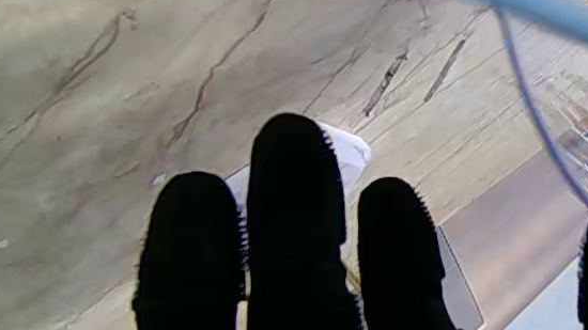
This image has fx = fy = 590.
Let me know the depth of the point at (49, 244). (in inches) approximately 8.8 in
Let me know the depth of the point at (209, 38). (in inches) approximately 7.5 in
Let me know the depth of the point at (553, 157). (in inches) approximately 31.5 in
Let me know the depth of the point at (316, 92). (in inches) approximately 10.0 in
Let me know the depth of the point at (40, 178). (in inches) approximately 7.8 in
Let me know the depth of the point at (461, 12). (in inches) approximately 10.9 in
